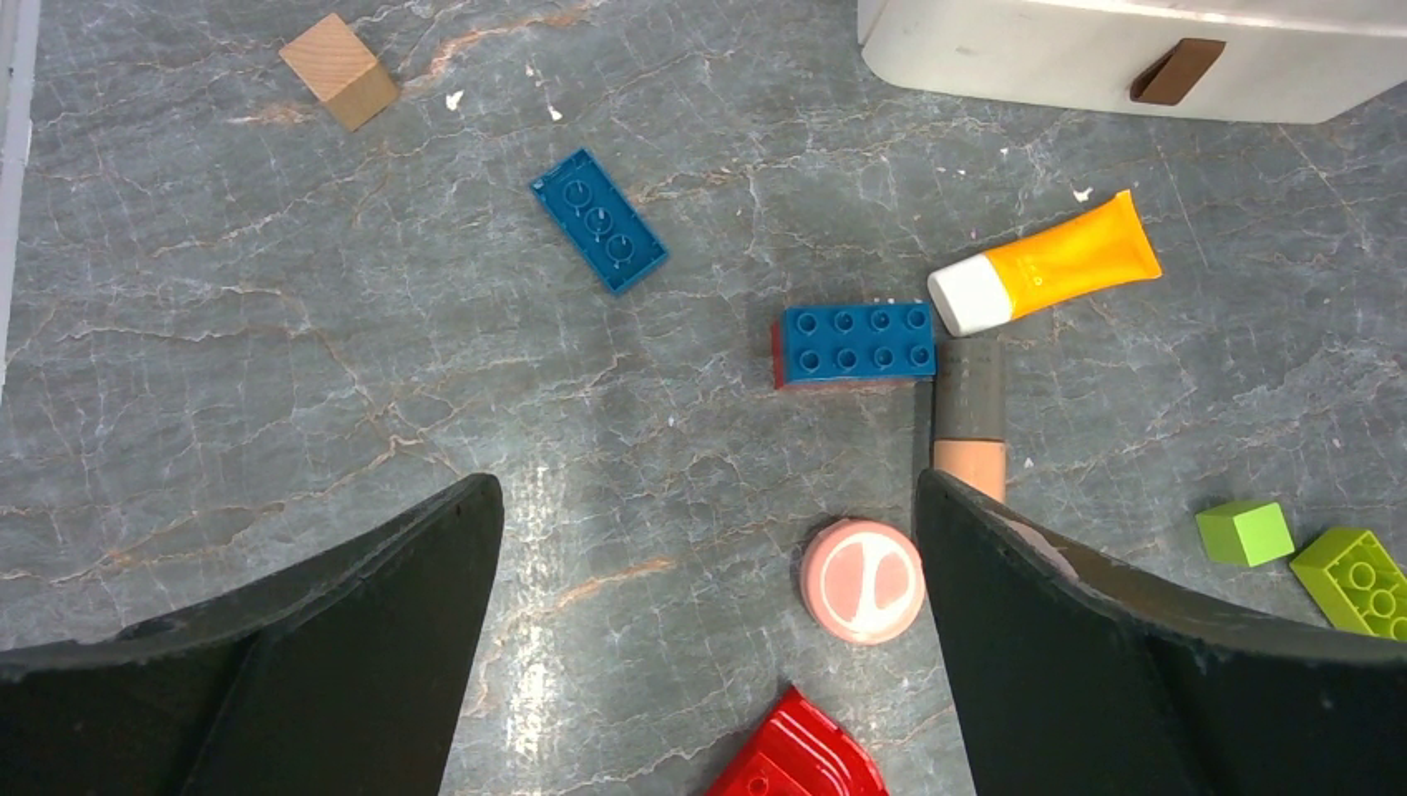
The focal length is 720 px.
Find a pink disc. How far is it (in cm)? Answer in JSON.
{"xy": [861, 571], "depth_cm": 31.8}
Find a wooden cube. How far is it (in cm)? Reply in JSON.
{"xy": [329, 57], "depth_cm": 30.4}
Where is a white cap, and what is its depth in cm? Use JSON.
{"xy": [964, 286], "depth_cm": 33.3}
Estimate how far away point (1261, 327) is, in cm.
36.7
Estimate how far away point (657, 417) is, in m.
0.333
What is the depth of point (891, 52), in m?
0.340
